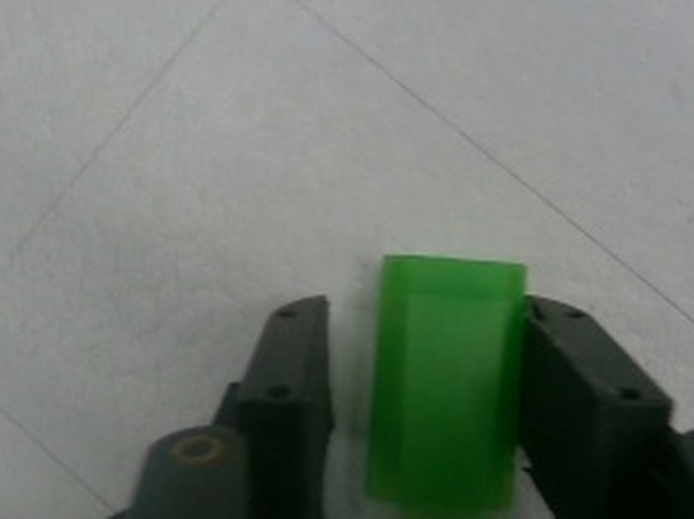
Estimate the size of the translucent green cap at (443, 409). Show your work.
True span ≈ 3.5 cm
Endpoints: (437, 511), (454, 262)
Span in pixels = sqrt((454 - 437)^2 + (511 - 262)^2) = 250 px
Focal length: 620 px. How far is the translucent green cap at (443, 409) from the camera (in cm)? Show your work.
Distance from the camera = focal length * true span / span in pixels = 620 * 3.5 / 250 = 8.7 cm
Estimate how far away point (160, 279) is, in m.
0.114
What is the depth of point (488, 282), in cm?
8.6
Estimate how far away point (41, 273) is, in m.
0.115
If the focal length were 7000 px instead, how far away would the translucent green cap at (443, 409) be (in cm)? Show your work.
Distance from the camera = focal length * true span / span in pixels = 7000 * 3.5 / 250 = 98.0 cm
